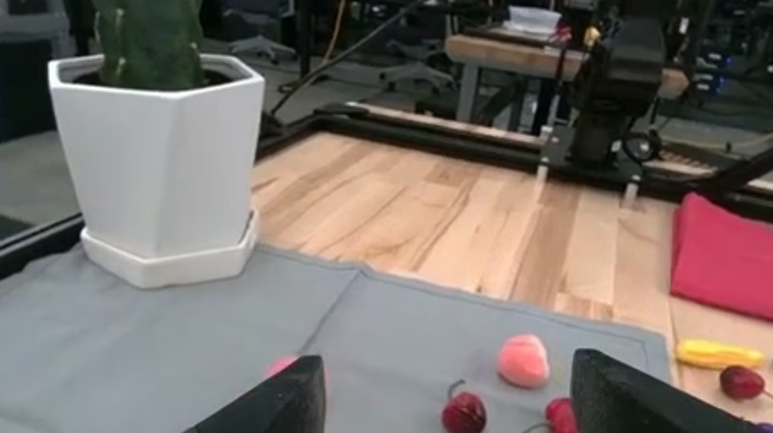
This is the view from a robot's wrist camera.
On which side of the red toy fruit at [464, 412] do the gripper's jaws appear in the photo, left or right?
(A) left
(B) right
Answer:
A
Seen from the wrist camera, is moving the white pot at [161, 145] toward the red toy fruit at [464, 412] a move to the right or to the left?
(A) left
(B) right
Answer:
B
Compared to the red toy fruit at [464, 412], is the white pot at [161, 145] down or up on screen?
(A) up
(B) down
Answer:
A
